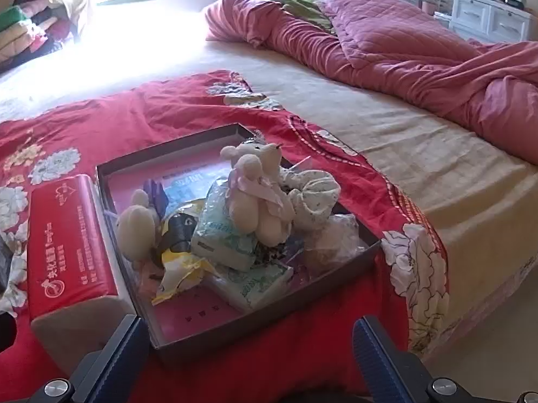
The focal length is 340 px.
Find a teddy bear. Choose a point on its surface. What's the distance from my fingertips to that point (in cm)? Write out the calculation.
Where the fingertips would meet: at (256, 323), depth ≈ 12.9 cm
Teddy bear: at (258, 205), depth ≈ 24.2 cm
Forward = object depth - fingertip depth = 24.2 - 12.9 = 11.3 cm
Right of the fingertips ≈ 0.2 cm
Down from the fingertips ≈ -5.5 cm
Straight-line distance = sqrt(forward^2 + right^2 + down^2) = sqrt(11.3^2 + 0.2^2 + (-5.5)^2) = 12.6 cm
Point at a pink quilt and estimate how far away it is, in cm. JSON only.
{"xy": [499, 91], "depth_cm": 50.7}
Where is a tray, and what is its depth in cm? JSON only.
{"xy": [186, 162], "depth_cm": 46.1}
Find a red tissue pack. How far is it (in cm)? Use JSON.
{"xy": [78, 291], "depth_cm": 20.2}
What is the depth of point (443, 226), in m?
0.360
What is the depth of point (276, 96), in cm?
67.6
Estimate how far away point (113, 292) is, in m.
0.209
